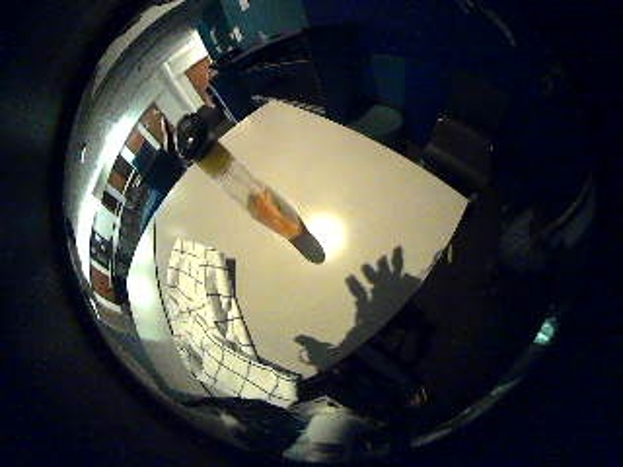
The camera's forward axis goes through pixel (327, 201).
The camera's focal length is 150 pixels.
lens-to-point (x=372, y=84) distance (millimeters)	1069
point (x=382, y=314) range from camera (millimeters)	175
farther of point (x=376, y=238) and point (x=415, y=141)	point (x=415, y=141)
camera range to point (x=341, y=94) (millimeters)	998
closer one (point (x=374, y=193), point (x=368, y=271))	point (x=368, y=271)
